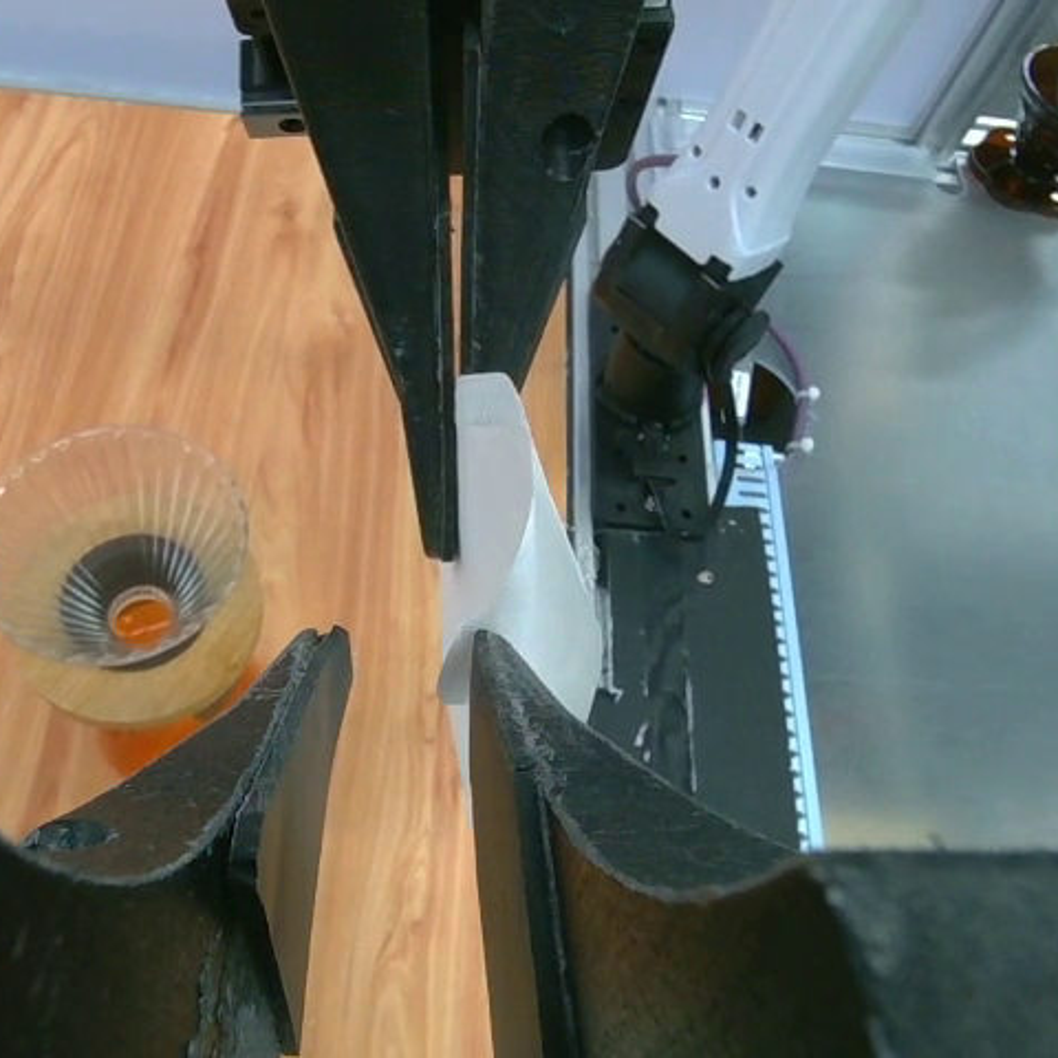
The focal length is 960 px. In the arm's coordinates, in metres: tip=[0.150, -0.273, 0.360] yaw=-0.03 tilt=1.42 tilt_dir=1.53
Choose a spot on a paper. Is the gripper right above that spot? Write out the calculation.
Paper: pixel (516, 594)
Where the gripper would land: (378, 950)
Gap right in the image ≈ 0.021 m
Gap up in the image ≈ 0.017 m
Image right, in the arm's axes = (cos(yaw), sin(yaw)) = (cos(-0.03), sin(-0.03)) = (1.000, -0.030)
Image up, in the arm's axes = (-sin(yaw), cos(yaw)) = (0.030, 1.000)
Move = gap right · image right + gap up · image up = 0.021 · (1.000, -0.030) + 0.017 · (0.030, 1.000) = (0.022, 0.016) m
New position = tip + move = (0.150, -0.273) + (0.022, 0.016) = (0.172, -0.257) m
Length of the move = √(0.022² + 0.016²) = 0.027 m
Lined up (within 0.02 m)? 0.027 ≥ 0.02, so no
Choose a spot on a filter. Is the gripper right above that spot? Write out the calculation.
Filter: pixel (113, 571)
Where the gripper would land: (378, 950)
Gap right in the image ≈ -0.111 m
Gap up in the image ≈ 0.124 m
Image right, in the arm's axes = (cos(yaw), sin(yaw)) = (cos(-0.03), sin(-0.03)) = (1.000, -0.030)
Image up, in the arm's axes = (-sin(yaw), cos(yaw)) = (0.030, 1.000)
Move = gap right · image right + gap up · image up = -0.111 · (1.000, -0.030) + 0.124 · (0.030, 1.000) = (-0.107, 0.127) m
New position = tip + move = (0.150, -0.273) + (-0.107, 0.127) = (0.043, -0.146) m
Length of the move = √((-0.107)² + 0.127²) = 0.166 m
Lined up (within 0.02 m)? 0.166 ≥ 0.02, so no
